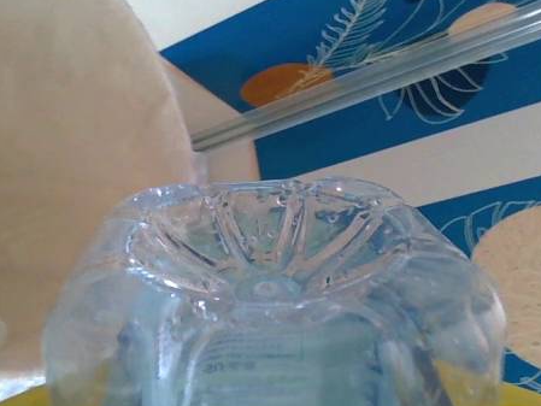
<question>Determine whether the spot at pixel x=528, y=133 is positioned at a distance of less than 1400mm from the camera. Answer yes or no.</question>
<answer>yes</answer>
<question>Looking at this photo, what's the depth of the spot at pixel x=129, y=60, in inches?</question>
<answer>13.7in</answer>
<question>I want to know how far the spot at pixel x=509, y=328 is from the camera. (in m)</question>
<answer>0.683m</answer>
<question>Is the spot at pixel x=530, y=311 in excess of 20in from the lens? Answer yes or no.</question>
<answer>yes</answer>
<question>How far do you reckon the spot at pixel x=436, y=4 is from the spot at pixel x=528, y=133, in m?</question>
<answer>0.239m</answer>
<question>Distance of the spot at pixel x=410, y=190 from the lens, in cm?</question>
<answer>78.1cm</answer>
